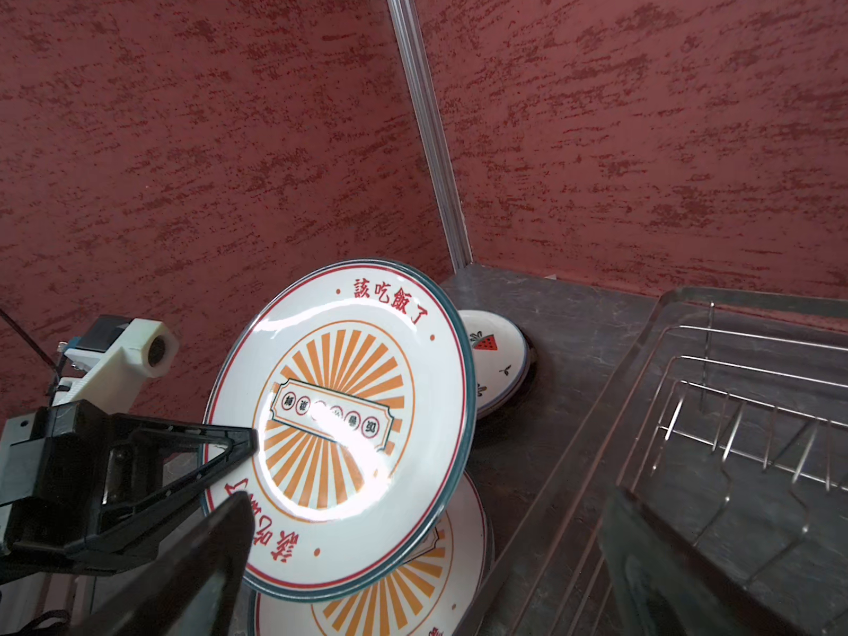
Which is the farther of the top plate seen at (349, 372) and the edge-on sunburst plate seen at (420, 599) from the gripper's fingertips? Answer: The edge-on sunburst plate
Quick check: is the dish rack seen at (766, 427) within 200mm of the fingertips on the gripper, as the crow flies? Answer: No
